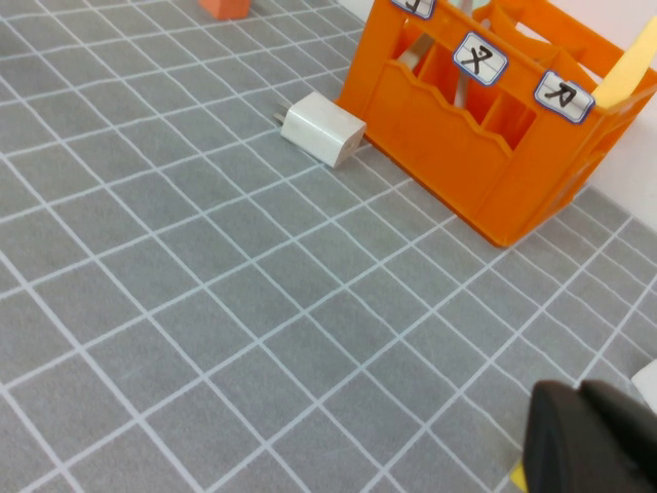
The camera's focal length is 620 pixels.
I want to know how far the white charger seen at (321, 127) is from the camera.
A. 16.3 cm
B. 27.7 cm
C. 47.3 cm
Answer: C
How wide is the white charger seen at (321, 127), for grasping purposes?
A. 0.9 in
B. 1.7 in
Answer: B
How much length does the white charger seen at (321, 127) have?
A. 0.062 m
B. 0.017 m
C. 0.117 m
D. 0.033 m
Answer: A
